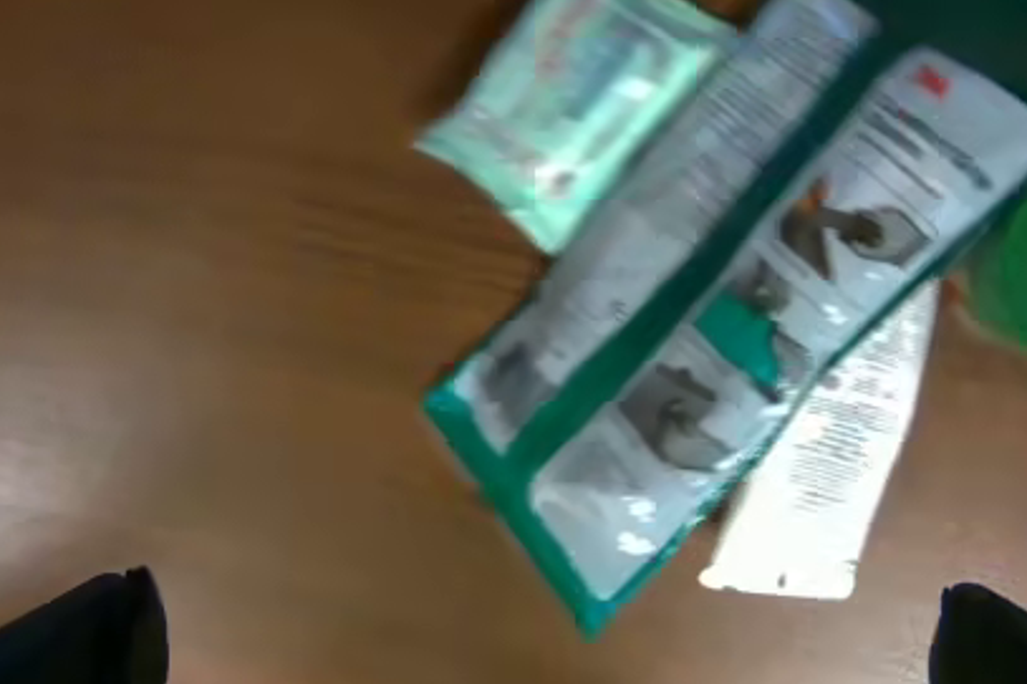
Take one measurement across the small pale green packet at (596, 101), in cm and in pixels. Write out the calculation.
Physical size ≈ 7.5 cm
Edges: (510, 30), (645, 141)
Size in pixels = √((645 − 510)² + (141 − 30)²) = 175 px
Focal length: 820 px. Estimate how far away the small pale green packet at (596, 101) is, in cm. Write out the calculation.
Distance from the camera = focal length × physical size / size in pixels = 820 × 7.5 / 175 = 35.1 cm
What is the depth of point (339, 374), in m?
0.421
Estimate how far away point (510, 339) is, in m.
0.390
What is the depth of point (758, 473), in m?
0.353
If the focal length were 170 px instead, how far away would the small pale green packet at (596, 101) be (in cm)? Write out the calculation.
Distance from the camera = focal length × physical size / size in pixels = 170 × 7.5 / 175 = 7.3 cm
